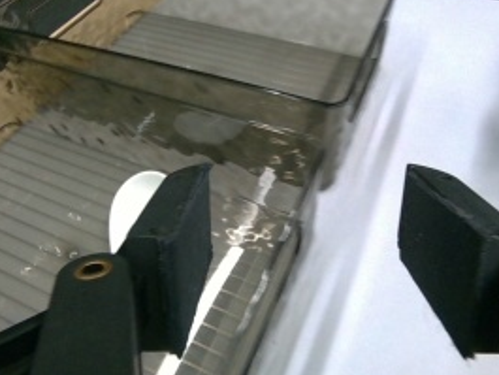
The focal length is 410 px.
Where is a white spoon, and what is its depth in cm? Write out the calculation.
Pixel: (140, 187)
Edge pixels: (109, 234), (149, 172)
Size in the image = √((149 - 109)² + (234 - 172)²) = 74 px
Actual size ≈ 4.3 cm
Distance from the camera = focal length × actual size / size in the image = 410 × 4.3 / 74 = 23.8 cm
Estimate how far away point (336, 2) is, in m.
0.330
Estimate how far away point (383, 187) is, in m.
0.270
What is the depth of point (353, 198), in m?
0.265
